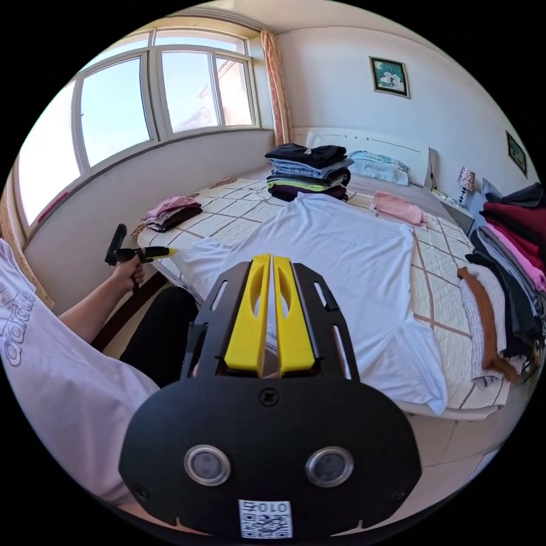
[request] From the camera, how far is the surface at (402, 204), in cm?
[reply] 58.8 centimetres
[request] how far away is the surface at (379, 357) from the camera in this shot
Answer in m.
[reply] 0.229 metres
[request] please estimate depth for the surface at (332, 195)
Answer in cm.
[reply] 63.7 centimetres
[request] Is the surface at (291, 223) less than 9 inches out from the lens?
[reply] no
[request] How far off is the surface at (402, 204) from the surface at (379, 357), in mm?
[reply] 779 millimetres
